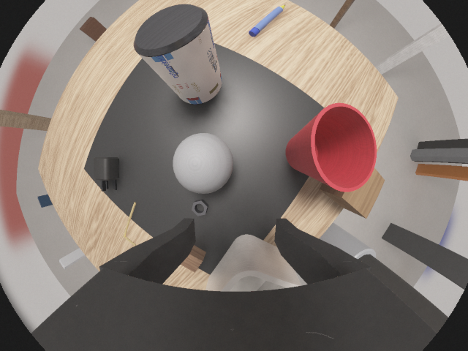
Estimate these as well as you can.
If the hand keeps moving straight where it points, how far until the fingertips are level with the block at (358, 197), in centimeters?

3.1

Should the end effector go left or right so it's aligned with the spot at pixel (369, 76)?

right

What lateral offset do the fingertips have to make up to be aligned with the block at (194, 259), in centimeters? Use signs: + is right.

-5.5

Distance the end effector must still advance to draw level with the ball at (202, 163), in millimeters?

27

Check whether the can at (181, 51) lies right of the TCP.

no

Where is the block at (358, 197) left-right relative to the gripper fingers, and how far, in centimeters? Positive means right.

14.5

